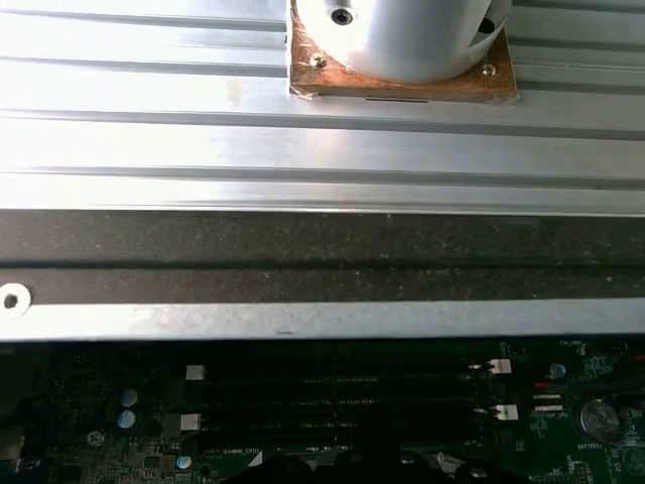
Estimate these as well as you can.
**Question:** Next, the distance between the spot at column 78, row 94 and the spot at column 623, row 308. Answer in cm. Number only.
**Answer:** 30.1

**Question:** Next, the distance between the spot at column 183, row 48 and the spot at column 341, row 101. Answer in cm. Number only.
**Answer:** 11.5

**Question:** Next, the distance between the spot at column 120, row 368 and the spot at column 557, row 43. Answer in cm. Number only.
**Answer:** 36.9

